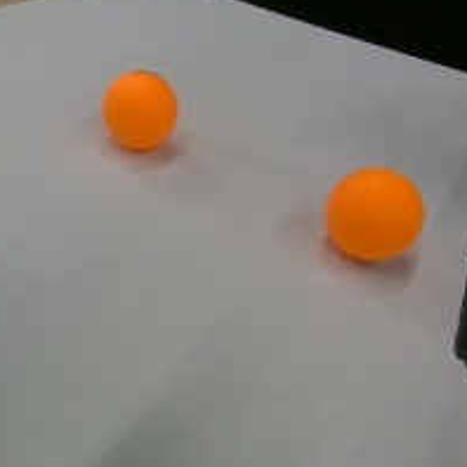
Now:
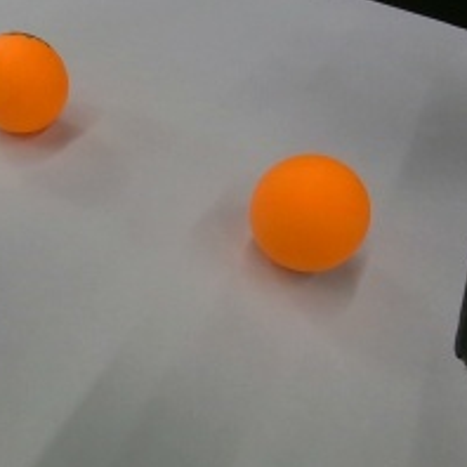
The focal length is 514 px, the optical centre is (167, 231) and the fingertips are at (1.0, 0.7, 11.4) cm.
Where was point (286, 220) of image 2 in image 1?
[355, 218]
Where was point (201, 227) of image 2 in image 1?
[281, 227]
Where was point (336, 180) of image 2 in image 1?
[396, 187]
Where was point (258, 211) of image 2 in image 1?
[332, 211]
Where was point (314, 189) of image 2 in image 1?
[379, 194]
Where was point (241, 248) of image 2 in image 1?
[316, 242]
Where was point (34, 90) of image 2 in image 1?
[152, 115]
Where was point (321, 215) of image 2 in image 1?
[385, 211]
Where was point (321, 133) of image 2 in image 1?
[382, 160]
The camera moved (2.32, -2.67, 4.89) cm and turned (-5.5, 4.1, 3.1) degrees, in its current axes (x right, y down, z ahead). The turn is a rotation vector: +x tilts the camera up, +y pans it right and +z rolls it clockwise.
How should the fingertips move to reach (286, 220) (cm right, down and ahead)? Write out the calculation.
In image 1: (355, 218)
Lens distortion: small
With the camera's turn undone = (355, 218) rotated by (5.5, -4.1, -3.1) degrees = (313, 160)
Disparity in y = 160 - 220 = -60 px
Pixels from centre = 160 - 231 = -71 px
Depth = (focal length * move down - pixels from centre * move ahead) / disparity = (514 * (-2.67) - (-71) * 4.89) / (-60) = (-1372.38 - (-347.19)) / (-60) = -1025.19 / (-60) = 17.1 cm
Right of the camera = (x - centre x) * depth / focal length = (286 - 167) * 17.1 / 514 = 4.0 cm
Down from the camera = (y - centre y) * depth / focal length = (220 - 231) * 17.1 / 514 = -0.4 cm
Offset = (right, down, depth) - fingertips = (4.0, -0.4, 17.1) - (1.0, 0.7, 11.4) = (3.0, -1.1, 5.7) cm
Between the fingers? no
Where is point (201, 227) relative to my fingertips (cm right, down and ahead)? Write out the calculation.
In image 1: (281, 227)
Lens distortion: small
With the camera's turn undone = (281, 227) rotated by (5.5, -4.1, -3.1) degrees = (242, 173)
Disparity in y = 173 - 227 = -54 px
Pixels from centre = 173 - 231 = -58 px
Depth = (focal length * move down - pixels from centre * move ahead) / disparity = (514 * (-2.67) - (-58) * 4.89) / (-54) = (-1372.38 - (-283.62)) / (-54) = -1088.76 / (-54) = 20.2 cm
Right of the camera = (x - centre x) * depth / focal length = (201 - 167) * 20.2 / 514 = 1.3 cm
Down from the camera = (y - centre y) * depth / focal length = (227 - 231) * 20.2 / 514 = -0.2 cm
Offset = (right, down, depth) - fingertips = (1.3, -0.2, 20.2) - (1.0, 0.7, 11.4) = (0.3, -0.9, 8.8) cm
Between the fingers? no
